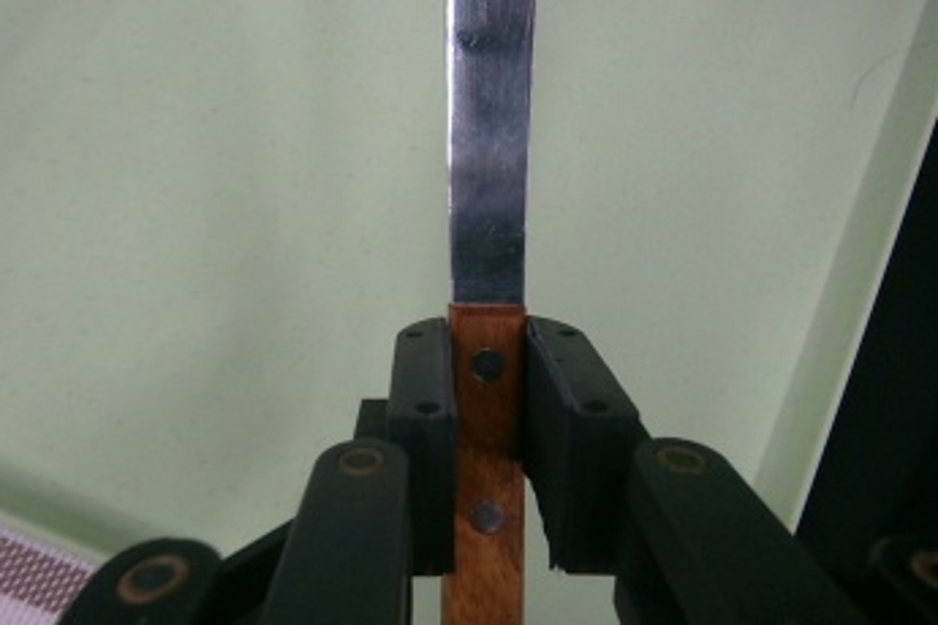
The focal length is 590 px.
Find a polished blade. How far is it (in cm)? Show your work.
Pixel: (496, 183)
Edge pixels: (449, 152), (526, 152)
Size in pixels = 526 - 449 = 77 px
Actual size ≈ 1.2 cm
Distance from the camera = focal length · actual size / size in pixels = 590 · 1.2 / 77 = 9.2 cm
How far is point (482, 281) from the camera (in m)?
0.095
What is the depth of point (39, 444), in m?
0.145
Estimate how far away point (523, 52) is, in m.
0.088
